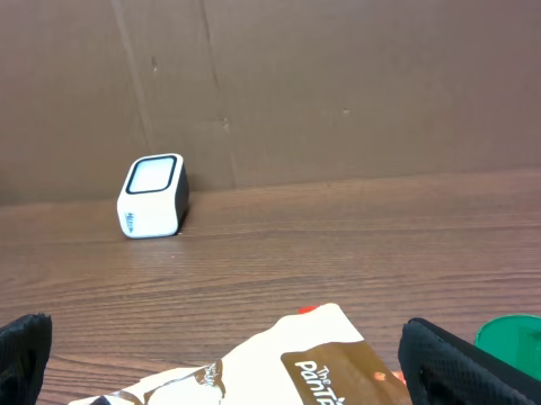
Input: What is the two-direction offset between the gripper axis and the packet? (in centimetres)
Output: 5.1cm to the right, 12.5cm down
Input: Camera-to-packet range? (in centimetres)
Output: 23.9cm
